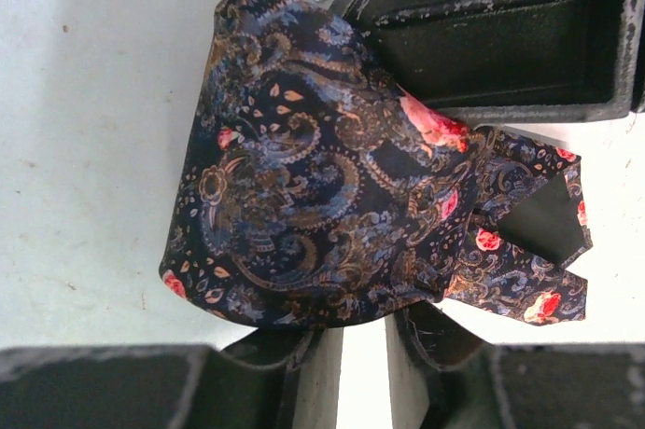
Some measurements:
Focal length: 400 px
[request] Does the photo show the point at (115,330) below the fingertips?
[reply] Yep.
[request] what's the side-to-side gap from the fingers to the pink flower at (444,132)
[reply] Estimate: 0.020 m to the right.
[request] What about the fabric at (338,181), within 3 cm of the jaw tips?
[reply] Nope
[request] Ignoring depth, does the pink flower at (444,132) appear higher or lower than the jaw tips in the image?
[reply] In the image, the pink flower at (444,132) appears higher than the jaw tips.
